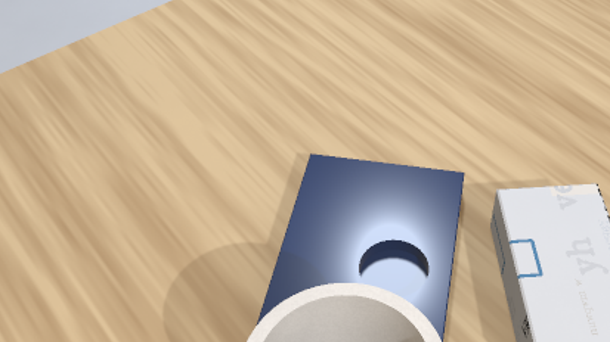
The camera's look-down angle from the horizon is 47°.
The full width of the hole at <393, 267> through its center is 1.1 inches.
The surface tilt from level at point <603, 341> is 0°.
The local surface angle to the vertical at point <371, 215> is 90°.
